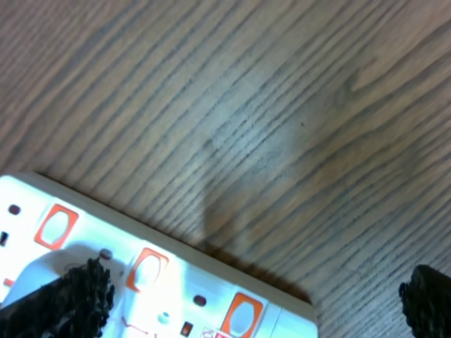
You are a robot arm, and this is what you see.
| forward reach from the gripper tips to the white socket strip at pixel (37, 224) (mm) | 58 |
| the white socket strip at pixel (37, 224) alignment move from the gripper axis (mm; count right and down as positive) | -118, 21 |
